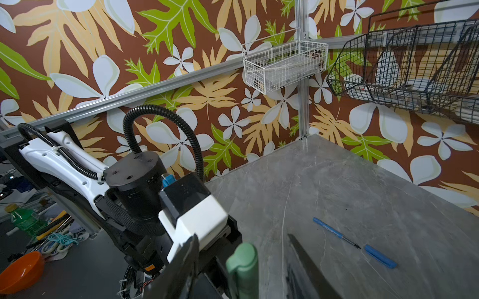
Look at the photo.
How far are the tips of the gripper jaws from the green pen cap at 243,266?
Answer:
Close to 0.5 in.
